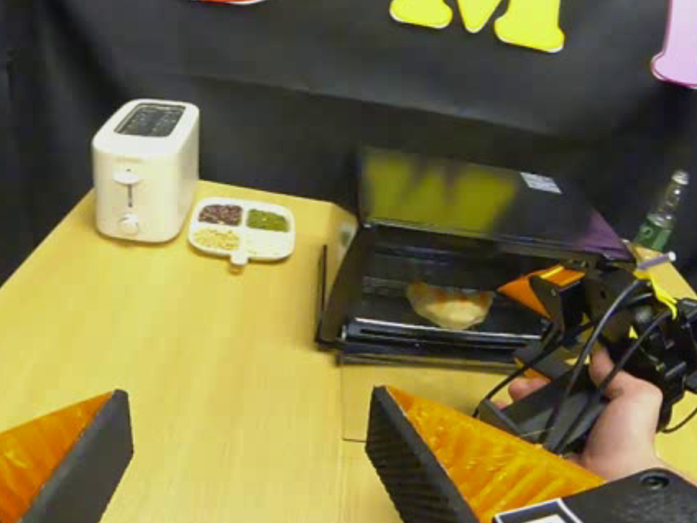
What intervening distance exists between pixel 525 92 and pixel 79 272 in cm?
80.8

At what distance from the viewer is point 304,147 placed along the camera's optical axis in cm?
90.9

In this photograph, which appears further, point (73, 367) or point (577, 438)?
point (73, 367)

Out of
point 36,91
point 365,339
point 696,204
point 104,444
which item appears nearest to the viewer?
point 104,444

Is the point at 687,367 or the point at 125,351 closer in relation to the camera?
the point at 687,367

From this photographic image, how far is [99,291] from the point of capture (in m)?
0.55

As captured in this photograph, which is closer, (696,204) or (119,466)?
(119,466)

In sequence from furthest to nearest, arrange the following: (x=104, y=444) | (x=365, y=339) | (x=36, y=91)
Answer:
(x=36, y=91) → (x=365, y=339) → (x=104, y=444)

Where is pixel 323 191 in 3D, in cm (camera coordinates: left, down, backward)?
(4.6, -14.5, -95.7)

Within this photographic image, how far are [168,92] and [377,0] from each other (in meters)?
0.41

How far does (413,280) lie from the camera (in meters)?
0.59

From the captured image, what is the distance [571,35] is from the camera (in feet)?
2.75

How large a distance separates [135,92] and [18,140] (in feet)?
0.81

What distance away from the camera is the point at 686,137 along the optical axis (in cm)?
92.4

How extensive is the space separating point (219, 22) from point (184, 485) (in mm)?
774

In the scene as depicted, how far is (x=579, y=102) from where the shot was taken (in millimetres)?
891

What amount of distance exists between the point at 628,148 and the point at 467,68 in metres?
0.39

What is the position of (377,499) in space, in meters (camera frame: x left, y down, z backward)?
(-0.033, 0.239, -0.421)

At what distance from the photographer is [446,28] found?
830 mm

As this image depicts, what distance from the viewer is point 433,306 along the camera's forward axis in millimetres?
565

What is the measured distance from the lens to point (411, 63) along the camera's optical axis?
853mm

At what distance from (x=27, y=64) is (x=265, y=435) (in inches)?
30.99

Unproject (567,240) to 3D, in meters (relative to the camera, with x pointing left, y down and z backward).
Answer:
(-0.230, -0.016, -0.517)
